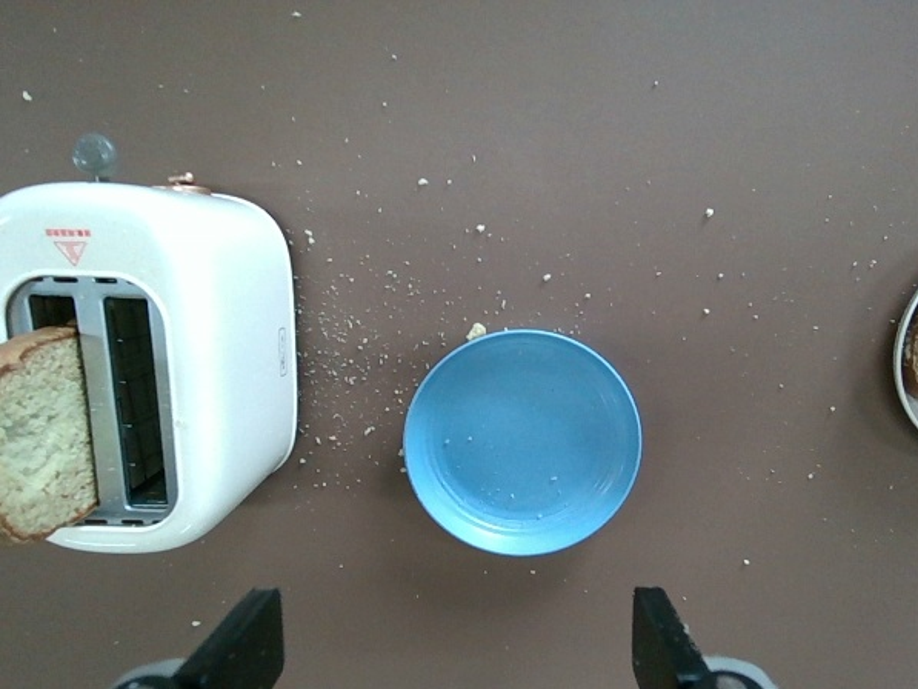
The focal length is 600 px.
> If the toaster were slid sideways to the nearer side edge of the photo, which edge would it reach, right or left?
left
> If I poke the toaster on its left side, will it slide toward the centre of the photo?
yes
